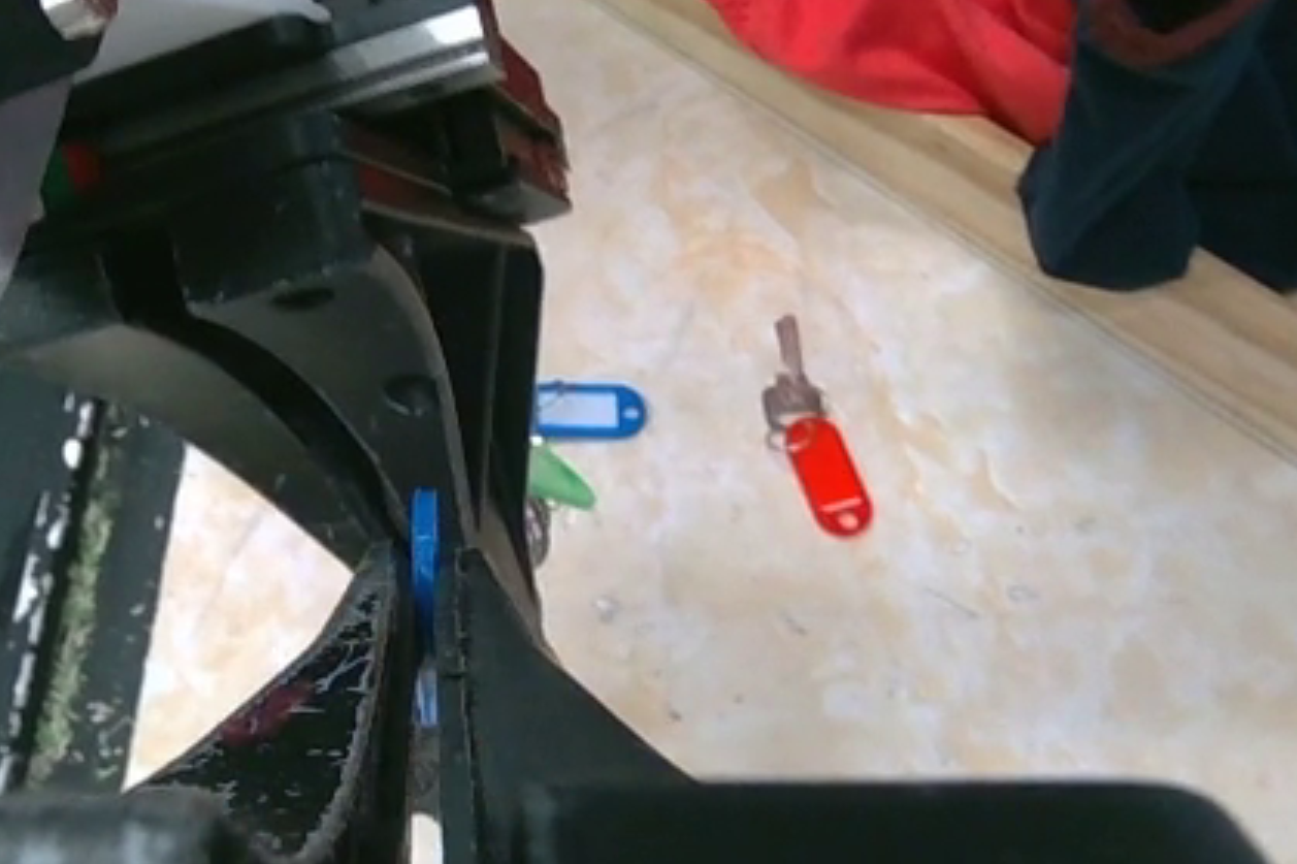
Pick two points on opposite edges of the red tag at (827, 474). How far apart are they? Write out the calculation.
Real span ≈ 4.8 cm
Edges: (800, 419), (856, 533)
Apparent span = √((856 − 800)² + (533 − 419)²) = 127 px
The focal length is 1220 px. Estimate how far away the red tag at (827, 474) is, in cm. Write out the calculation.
Distance = focal length × real span ÷ apparent span = 1220 × 4.8 ÷ 127 = 46.1 cm
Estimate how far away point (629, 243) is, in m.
0.510
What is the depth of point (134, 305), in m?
0.145
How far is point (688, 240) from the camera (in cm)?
50.9
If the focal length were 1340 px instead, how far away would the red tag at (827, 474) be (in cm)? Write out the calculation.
Distance = focal length × real span ÷ apparent span = 1340 × 4.8 ÷ 127 = 50.6 cm
